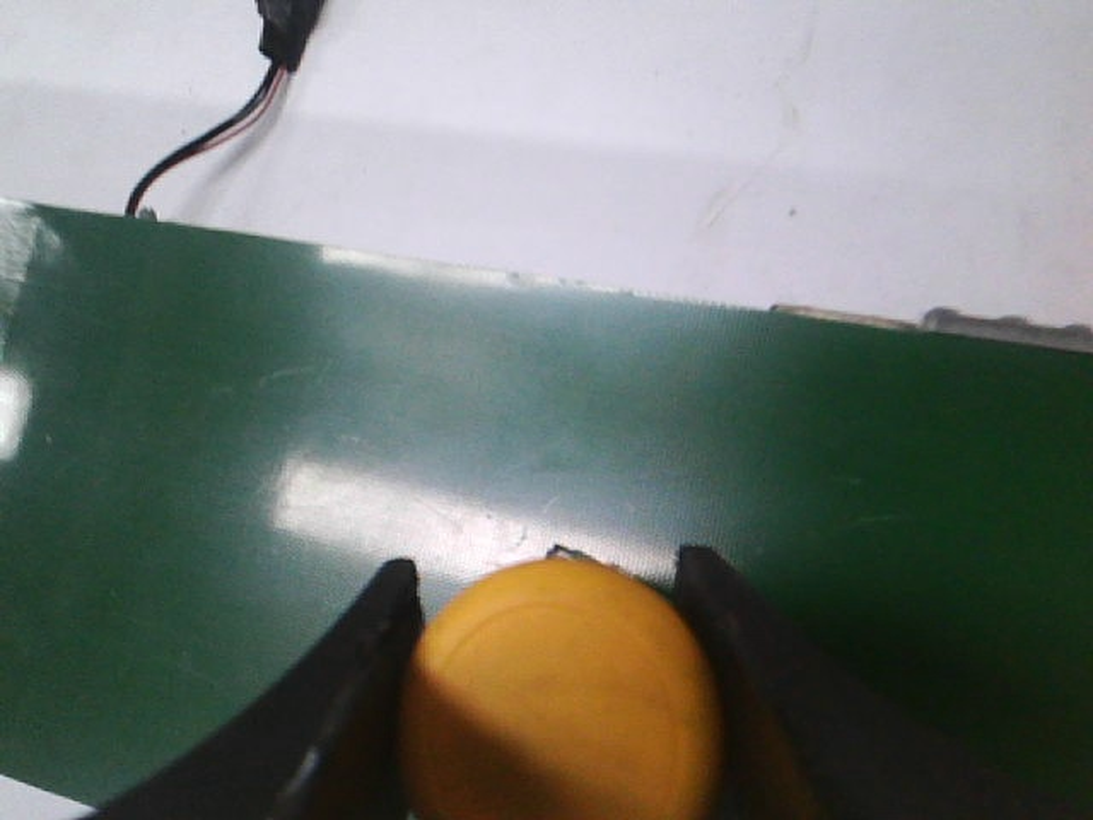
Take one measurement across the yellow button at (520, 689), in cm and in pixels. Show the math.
Actual size: about 3.3 cm
Opposite edges: (405, 689), (714, 689)
Apparent size = 714 - 405 = 309 px
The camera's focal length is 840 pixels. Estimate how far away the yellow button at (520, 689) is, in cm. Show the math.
Depth = focal length * actual size / apparent size = 840 * 3.3 / 309 = 9.0 cm
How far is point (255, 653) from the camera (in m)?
0.20
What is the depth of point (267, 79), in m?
0.32
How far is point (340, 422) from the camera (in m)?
0.21
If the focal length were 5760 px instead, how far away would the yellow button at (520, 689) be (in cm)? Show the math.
Depth = focal length * actual size / apparent size = 5760 * 3.3 / 309 = 61.5 cm
